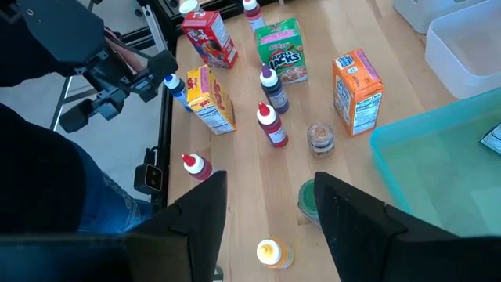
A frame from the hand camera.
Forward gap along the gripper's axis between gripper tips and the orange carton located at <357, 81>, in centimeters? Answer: 23.7 centimeters
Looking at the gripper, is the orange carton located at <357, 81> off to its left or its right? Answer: Right
